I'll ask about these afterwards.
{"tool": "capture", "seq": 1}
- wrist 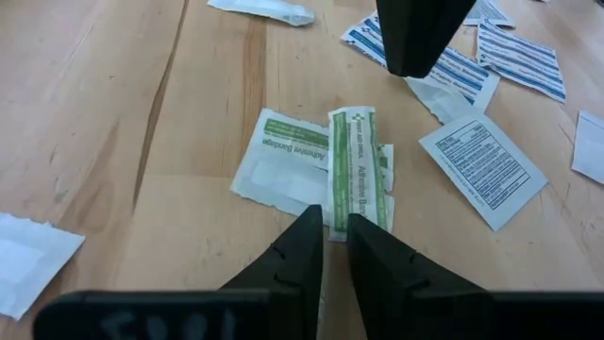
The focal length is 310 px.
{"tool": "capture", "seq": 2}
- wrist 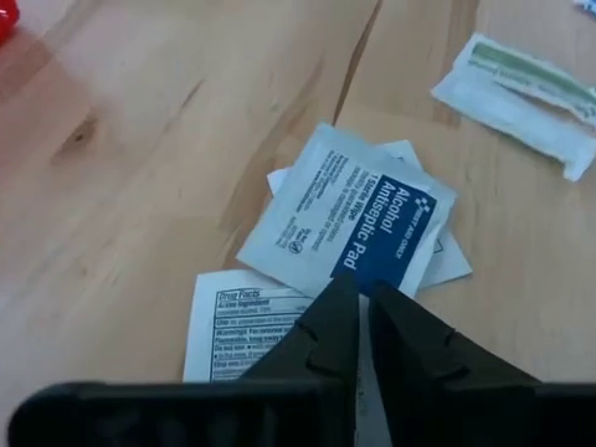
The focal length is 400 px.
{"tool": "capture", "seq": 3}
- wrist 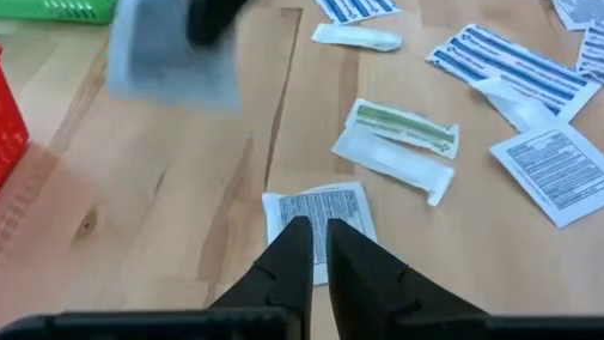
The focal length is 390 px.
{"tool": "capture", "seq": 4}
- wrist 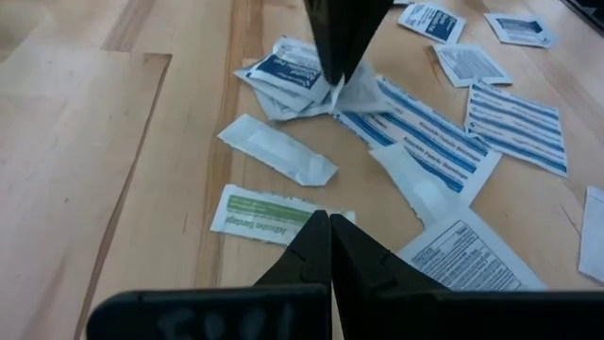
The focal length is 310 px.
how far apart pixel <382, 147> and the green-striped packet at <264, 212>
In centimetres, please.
7.4 cm
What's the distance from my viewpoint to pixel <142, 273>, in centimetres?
11.3 cm
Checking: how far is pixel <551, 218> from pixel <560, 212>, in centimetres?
0.8 cm
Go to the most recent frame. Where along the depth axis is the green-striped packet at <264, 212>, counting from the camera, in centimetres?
13.3 cm
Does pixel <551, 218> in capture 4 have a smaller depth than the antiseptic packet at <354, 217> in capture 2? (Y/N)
N
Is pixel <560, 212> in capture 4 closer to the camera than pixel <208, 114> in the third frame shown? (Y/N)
Y
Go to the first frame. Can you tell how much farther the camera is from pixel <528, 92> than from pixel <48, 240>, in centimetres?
9.3 cm
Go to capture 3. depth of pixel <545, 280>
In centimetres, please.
16.4 cm
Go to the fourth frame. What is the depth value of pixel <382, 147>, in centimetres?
16.5 cm
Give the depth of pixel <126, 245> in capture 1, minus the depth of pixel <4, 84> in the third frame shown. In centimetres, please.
-9.2 cm
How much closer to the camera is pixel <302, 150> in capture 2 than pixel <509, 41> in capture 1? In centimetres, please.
7.6 cm
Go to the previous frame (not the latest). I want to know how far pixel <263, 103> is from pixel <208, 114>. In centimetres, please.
3.3 cm
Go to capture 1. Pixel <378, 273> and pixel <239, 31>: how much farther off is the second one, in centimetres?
8.9 cm
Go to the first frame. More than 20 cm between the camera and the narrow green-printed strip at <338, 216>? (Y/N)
N
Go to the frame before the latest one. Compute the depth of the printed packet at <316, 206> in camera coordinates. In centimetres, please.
18.8 cm
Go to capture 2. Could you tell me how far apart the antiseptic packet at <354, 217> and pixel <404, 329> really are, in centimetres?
5.0 cm
